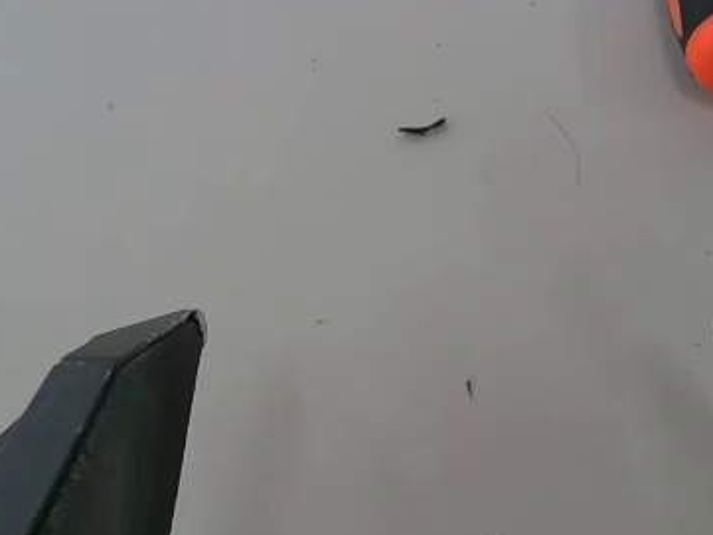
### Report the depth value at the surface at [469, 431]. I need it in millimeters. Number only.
144

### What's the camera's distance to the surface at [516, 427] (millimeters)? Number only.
141

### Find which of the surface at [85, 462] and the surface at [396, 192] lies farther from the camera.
surface at [396, 192]

